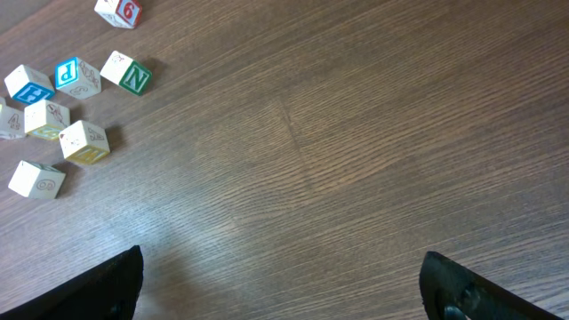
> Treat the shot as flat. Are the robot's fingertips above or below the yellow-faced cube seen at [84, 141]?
Below
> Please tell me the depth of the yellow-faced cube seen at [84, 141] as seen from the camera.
~0.28 meters
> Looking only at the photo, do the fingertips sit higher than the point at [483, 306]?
Yes
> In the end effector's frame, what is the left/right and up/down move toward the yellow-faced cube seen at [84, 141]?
Left by 0.19 meters; down by 0.03 meters
